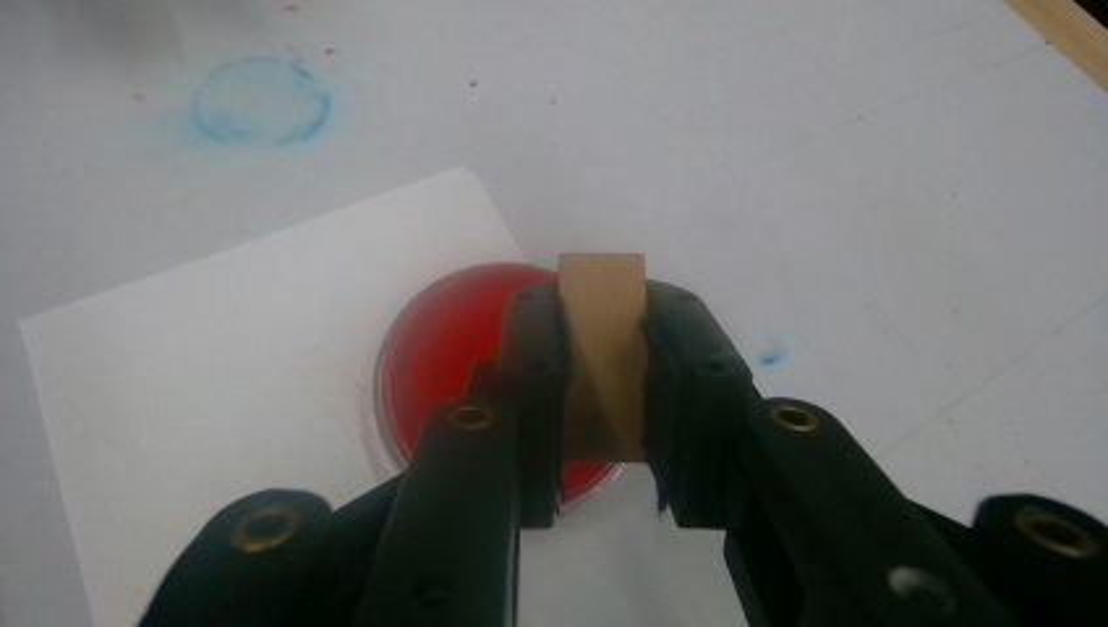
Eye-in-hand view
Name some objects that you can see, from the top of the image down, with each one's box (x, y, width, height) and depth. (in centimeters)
1. white paper sheet: [21, 170, 499, 454], 16.2 cm
2. red round dish: [379, 264, 235, 238], 16.8 cm

